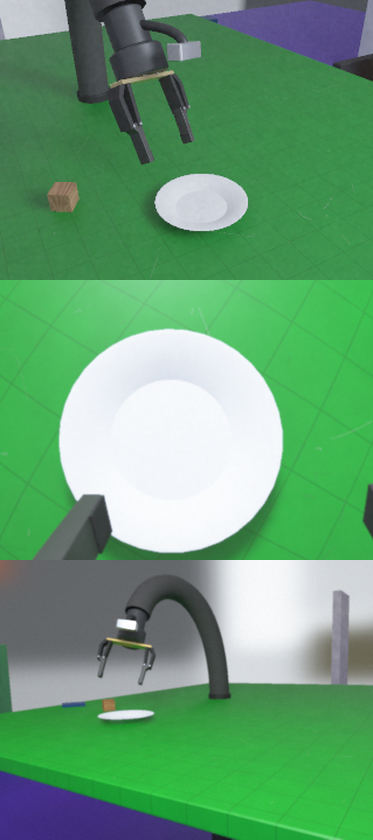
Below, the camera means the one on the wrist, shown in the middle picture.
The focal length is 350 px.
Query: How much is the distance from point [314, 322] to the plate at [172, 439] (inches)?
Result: 5.9
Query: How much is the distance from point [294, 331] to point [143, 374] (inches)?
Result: 4.9
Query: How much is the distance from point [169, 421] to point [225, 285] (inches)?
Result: 4.7
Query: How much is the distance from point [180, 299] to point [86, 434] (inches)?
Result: 4.9
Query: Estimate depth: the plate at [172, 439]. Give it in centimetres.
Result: 23.8
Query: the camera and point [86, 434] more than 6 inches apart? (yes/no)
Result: yes
